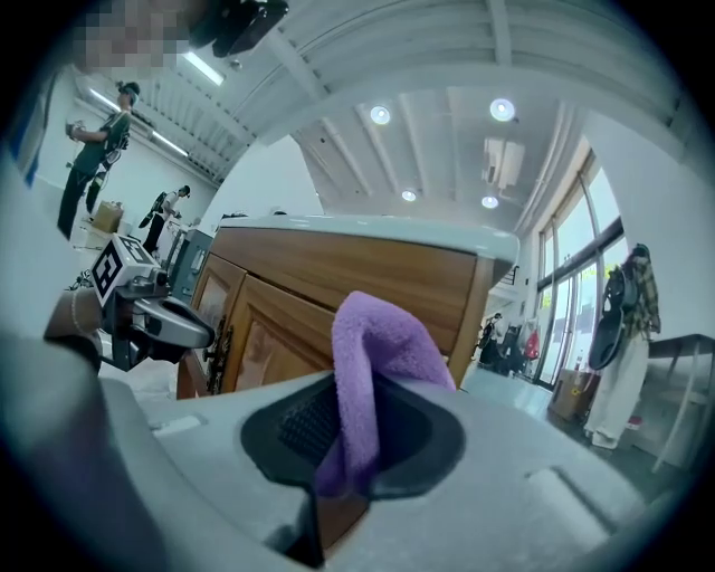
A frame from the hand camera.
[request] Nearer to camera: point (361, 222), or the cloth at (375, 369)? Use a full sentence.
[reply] Between point (361, 222) and the cloth at (375, 369), the one that comes first in depth is the cloth at (375, 369).
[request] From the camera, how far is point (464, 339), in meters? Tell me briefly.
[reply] The camera sees point (464, 339) at a depth of 0.097 m.
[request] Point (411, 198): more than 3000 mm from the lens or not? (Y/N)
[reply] Y
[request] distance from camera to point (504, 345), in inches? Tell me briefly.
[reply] Measured from the camera, point (504, 345) is 131.8 in away.
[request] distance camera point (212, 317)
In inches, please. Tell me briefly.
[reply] The range from the camera to point (212, 317) is 10.7 in.
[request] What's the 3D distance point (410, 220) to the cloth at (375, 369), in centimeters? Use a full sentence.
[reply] The real-world distance between point (410, 220) and the cloth at (375, 369) is approximately 12.2 cm.
